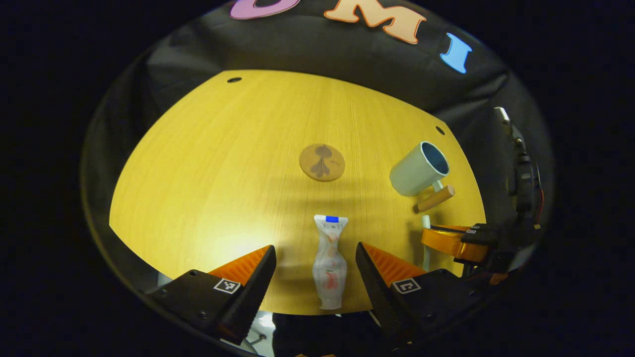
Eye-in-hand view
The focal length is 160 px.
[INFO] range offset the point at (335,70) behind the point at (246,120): 0.156 metres.
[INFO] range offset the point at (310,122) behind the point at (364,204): 0.073 metres.
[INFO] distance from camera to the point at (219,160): 0.240 metres.
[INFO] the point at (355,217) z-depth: 0.252 metres.
